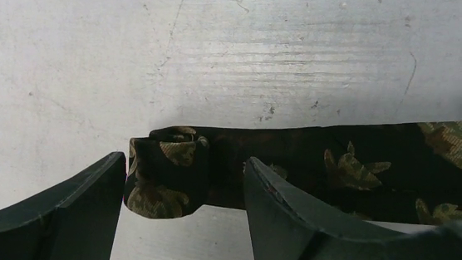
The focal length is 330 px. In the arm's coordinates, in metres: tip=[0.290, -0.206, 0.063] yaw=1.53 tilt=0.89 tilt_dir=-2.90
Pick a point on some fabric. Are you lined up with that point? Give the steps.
Fabric: at (380, 173)
Where the gripper would land if it went straight down: (183, 162)
Gap right in the picture: about 0.086 m
Gap up in the picture: about -0.005 m
Picture right, in the arm's axes = (cos(yaw), sin(yaw)) = (cos(1.53), sin(1.53)) = (0.041, 0.999)
Picture up, in the arm's axes = (-sin(yaw), cos(yaw)) = (-0.999, 0.041)
Move = gap right * picture right + gap up * picture up = 0.086 * (0.041, 0.999) + (-0.005) * (-0.999, 0.041) = (0.009, 0.086) m
New position = tip + move = (0.290, -0.206) + (0.009, 0.086) = (0.299, -0.120) m
Distance to move = sqrt(0.009^2 + 0.086^2) = 0.086 m
Lined up (within 0.02 m)? 0.086 >= 0.02, so no
